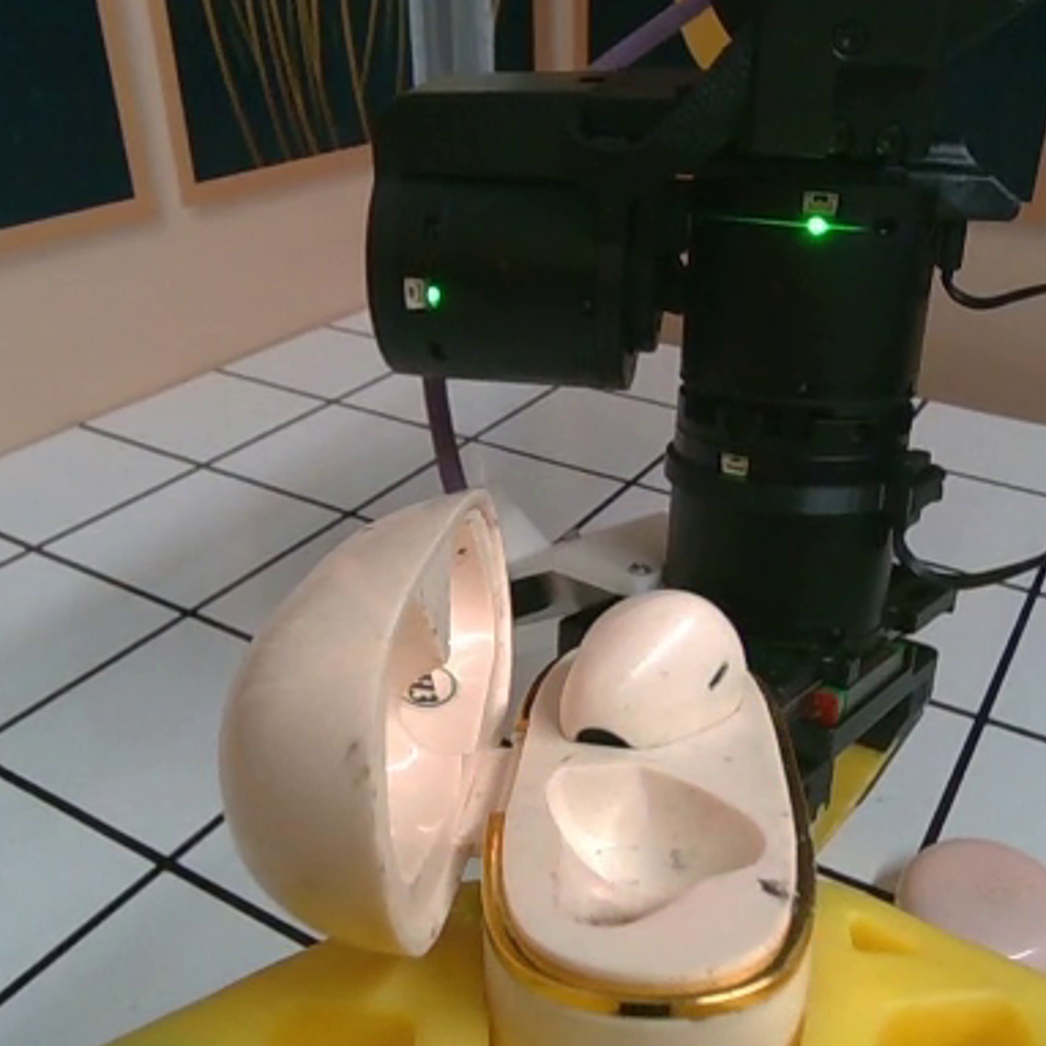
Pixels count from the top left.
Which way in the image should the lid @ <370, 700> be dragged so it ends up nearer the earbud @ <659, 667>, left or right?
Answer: Right.
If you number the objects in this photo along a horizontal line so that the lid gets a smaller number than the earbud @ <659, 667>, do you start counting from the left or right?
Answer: Left.
